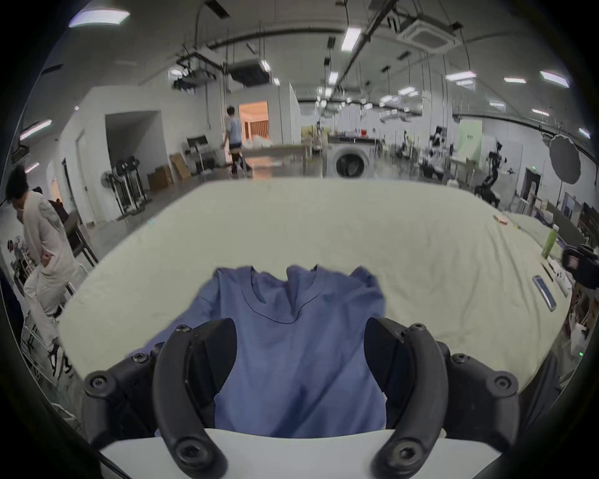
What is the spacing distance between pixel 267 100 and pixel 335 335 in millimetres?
7459

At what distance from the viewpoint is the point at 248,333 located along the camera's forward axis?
224mm

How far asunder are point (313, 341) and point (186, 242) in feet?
1.420

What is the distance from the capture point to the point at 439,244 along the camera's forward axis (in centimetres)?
40.7

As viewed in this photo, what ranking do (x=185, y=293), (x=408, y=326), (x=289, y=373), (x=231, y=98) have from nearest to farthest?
1. (x=289, y=373)
2. (x=408, y=326)
3. (x=185, y=293)
4. (x=231, y=98)

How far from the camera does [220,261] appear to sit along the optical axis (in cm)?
37.6

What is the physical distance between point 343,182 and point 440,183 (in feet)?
15.353

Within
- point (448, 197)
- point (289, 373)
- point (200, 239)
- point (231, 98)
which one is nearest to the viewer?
point (289, 373)

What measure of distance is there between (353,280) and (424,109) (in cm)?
831.9

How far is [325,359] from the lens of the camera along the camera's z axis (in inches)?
7.77

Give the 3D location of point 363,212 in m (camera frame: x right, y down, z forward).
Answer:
(0.219, -0.093, 0.578)

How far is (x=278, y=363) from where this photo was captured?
19.1cm

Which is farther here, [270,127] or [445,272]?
[270,127]

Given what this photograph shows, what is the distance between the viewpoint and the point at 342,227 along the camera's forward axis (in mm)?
494

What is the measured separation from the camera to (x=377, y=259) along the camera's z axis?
0.371 meters

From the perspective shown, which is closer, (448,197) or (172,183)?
(448,197)

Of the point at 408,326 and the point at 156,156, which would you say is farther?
the point at 156,156

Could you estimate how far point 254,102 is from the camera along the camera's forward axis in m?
5.254

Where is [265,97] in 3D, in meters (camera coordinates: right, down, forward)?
(-1.290, -5.364, 5.151)

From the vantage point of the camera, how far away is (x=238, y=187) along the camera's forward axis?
2.901 ft

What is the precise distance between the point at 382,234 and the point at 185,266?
0.517 metres

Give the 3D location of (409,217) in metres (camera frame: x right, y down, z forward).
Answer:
(0.386, -0.079, 0.547)

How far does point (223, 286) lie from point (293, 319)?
13.7cm
